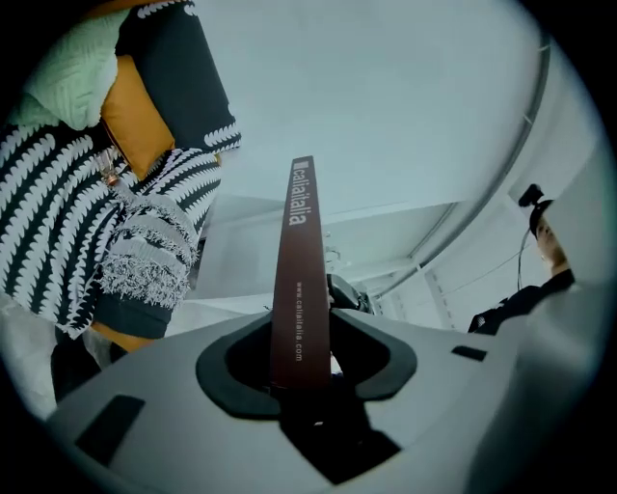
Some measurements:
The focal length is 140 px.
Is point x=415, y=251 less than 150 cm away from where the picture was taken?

no

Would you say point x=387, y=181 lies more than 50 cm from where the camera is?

yes

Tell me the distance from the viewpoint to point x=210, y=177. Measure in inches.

15.1 in

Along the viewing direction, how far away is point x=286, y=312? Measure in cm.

9.5 cm

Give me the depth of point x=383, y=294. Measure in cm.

385.0 cm

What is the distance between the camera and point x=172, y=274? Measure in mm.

214 mm

